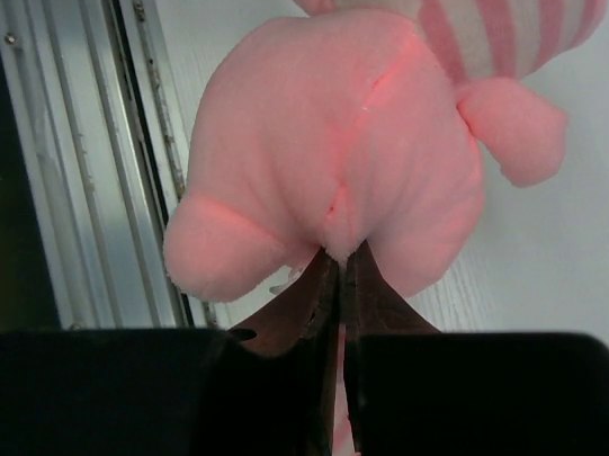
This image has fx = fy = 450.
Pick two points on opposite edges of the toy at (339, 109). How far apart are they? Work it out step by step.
Physical size: about 12.5 cm
Endpoints: (199, 109), (558, 109)
Size in pixels = 558 - 199 = 359 px
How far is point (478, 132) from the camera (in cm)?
15.6
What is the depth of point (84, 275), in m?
0.352
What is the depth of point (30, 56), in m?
0.362
